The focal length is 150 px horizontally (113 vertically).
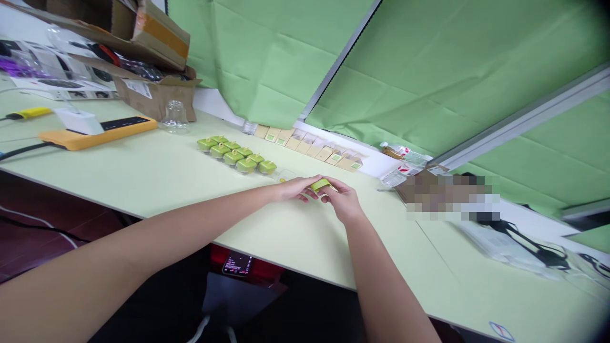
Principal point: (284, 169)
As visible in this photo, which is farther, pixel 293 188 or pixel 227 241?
pixel 293 188

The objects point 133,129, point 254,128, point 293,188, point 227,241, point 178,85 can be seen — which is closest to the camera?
point 227,241

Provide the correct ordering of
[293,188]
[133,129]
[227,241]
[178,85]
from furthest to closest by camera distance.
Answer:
[178,85] > [133,129] > [293,188] > [227,241]

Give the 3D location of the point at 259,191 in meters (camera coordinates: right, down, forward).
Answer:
(-0.050, 0.058, 0.299)

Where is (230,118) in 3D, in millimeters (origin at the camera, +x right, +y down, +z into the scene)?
(-255, -324, 707)

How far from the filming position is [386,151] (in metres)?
0.661

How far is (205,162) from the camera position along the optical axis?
40.8cm

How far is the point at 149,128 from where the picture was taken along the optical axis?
43.0 cm

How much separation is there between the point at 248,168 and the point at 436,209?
804mm

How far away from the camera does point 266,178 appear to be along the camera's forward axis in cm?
44.5

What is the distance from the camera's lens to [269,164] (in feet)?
1.421

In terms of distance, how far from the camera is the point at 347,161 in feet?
2.256

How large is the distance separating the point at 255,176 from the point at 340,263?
0.324 metres

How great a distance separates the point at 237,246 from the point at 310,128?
0.602m

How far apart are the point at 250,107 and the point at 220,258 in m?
0.684

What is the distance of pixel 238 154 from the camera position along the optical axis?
1.372ft

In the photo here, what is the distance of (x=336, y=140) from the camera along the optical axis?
2.204ft

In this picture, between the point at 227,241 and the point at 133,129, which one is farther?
the point at 133,129

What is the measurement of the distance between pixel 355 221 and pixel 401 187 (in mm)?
557

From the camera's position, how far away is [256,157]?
448mm

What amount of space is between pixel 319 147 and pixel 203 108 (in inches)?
22.68

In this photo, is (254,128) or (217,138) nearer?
(217,138)

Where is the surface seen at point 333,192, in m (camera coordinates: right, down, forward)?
(0.107, 0.066, 0.331)
